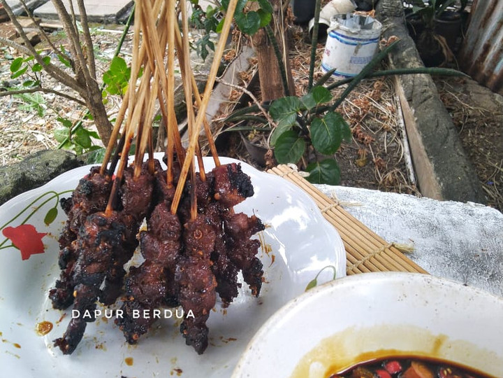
Estimate depth: the surface at 279,232. Measure in centimeters.
48.1

80 cm: is the charred meat piece located at 91,270 farther than that from the camera?
Nope

depth of the bamboo mat
Measure in centimeters.
50.3

Determine the distance from the charred meat piece located at 91,270 to the surface at 140,202. Measure in centimeters.
6.1

What's the depth to the bamboo skewer stick located at 129,137? Measure in centimeters.
39.4

Checking: how far is the surface at 394,289 from my camera right now? Measure in centimeters.
36.4

